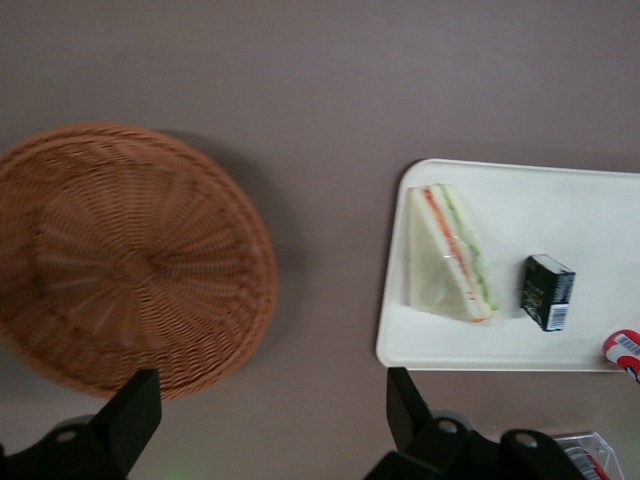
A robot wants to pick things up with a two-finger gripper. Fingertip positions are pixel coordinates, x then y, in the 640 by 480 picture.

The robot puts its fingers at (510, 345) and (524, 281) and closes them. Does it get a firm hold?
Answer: No

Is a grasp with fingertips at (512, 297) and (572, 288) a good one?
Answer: Yes

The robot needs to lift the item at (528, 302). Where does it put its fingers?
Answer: [[533, 323], [553, 256]]

